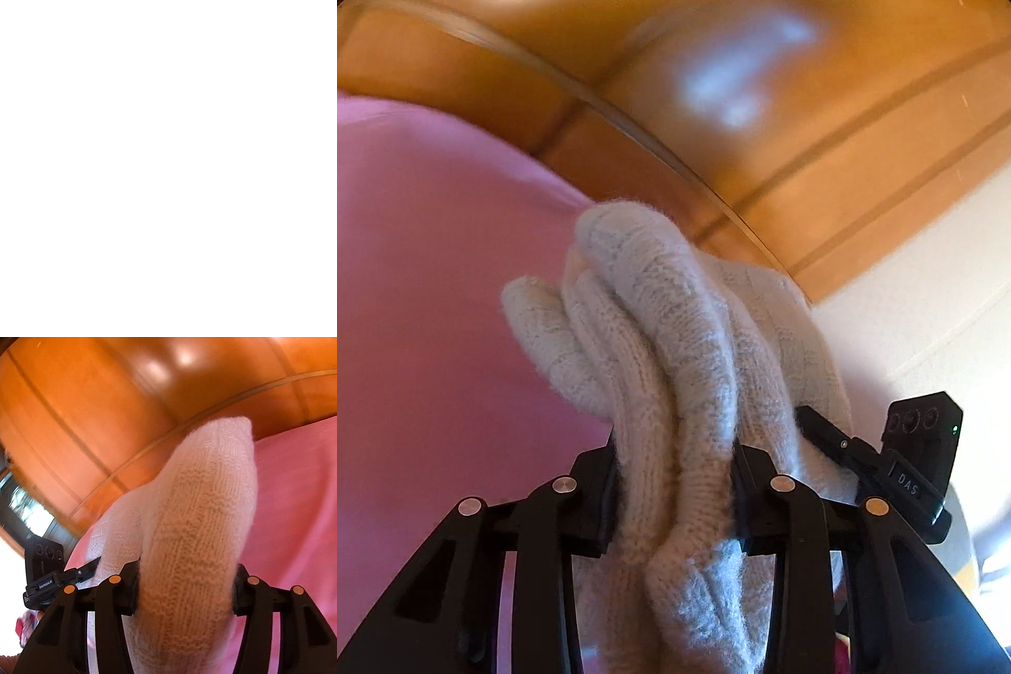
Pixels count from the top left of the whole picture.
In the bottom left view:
Range to the spot at pixel x=166, y=564? Report lengths in centimetres.
approximately 8.7 centimetres
If you measured straight from the spot at pixel x=233, y=379 to the spot at pixel x=152, y=588 with a ruler, what would you get? Report lengths in centimetres.
approximately 46.0 centimetres
Distance of the spot at pixel x=152, y=588 from the lens? Report lengths in centimetres.
approximately 8.1 centimetres
